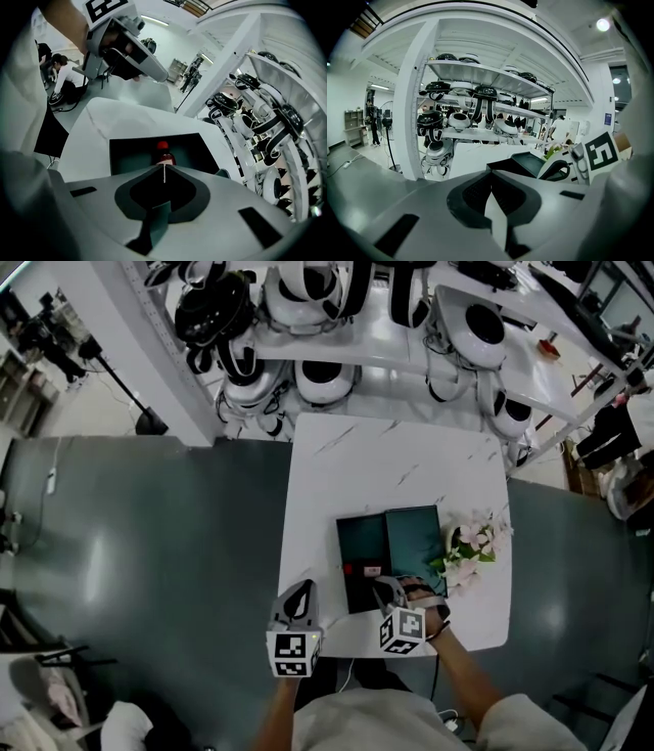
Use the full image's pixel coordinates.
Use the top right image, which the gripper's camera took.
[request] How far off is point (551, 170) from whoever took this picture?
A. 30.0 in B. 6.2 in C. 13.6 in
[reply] B
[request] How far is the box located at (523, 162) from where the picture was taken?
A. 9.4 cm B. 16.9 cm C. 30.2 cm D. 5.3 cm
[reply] C
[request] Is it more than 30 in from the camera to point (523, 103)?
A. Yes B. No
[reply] A
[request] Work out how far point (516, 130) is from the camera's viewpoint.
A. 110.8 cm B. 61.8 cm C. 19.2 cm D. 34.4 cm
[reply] A
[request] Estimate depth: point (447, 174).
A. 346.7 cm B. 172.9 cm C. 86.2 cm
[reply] C
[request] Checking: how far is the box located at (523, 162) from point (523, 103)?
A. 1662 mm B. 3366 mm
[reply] A
